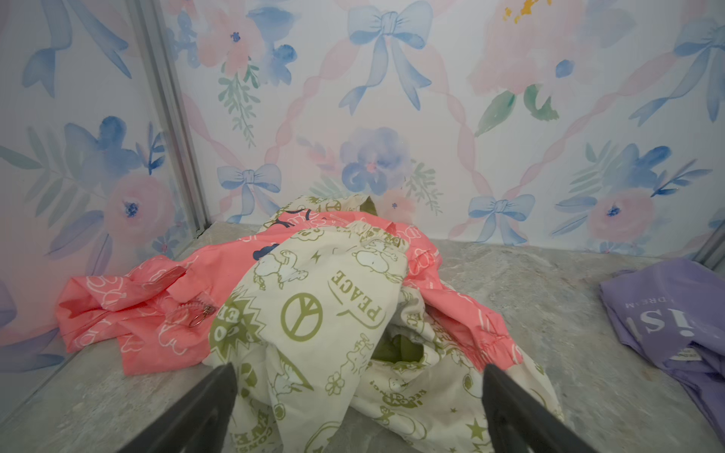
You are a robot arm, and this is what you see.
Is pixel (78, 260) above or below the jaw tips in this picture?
Above.
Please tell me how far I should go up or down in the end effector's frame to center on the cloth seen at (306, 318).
Down: 4.9 cm.
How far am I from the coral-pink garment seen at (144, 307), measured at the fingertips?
About 40.1 cm.
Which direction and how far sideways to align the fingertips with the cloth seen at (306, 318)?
Left: 3.6 cm.
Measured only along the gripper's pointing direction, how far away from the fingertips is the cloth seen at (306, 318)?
About 7.8 cm.
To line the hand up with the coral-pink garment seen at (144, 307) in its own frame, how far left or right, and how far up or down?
Left: 29.6 cm; down: 16.2 cm.
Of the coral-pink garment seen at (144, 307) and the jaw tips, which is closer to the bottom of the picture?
The jaw tips.
